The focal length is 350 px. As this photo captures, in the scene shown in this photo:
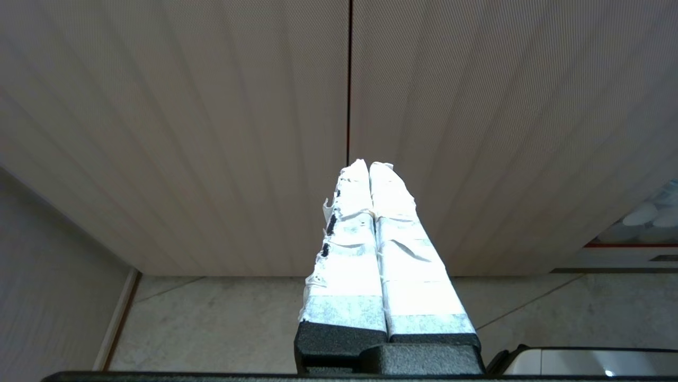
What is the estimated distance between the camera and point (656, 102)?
327mm

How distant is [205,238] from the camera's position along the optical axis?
1.841ft

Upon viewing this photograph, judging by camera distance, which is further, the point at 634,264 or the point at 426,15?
the point at 634,264

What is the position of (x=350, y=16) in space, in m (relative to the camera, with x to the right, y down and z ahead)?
(0.008, -0.132, 0.255)

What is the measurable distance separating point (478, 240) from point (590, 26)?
36.8 centimetres

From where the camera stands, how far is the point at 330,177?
1.382 feet

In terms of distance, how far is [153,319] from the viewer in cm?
70.7

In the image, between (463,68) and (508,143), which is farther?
(508,143)

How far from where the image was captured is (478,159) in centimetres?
39.4

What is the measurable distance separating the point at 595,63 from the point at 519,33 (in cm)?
8.1

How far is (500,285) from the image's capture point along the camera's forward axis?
74.7cm

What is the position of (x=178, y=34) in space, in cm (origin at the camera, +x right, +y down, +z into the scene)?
(-12.6, -12.5, 26.8)

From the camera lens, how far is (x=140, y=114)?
337 millimetres

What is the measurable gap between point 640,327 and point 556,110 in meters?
0.642

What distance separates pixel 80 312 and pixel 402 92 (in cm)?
65.8

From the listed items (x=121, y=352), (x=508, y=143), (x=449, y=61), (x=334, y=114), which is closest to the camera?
(x=449, y=61)

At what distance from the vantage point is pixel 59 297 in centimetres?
55.5

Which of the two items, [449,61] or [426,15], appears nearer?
[426,15]

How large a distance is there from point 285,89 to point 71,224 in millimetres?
502

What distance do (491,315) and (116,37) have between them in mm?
755

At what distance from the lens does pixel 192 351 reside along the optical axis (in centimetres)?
67.2

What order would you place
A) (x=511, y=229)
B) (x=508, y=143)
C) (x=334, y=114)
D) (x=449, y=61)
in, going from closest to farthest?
(x=449, y=61)
(x=334, y=114)
(x=508, y=143)
(x=511, y=229)

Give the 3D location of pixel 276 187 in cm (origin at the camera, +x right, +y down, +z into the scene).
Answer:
(-8.0, -1.0, 43.8)
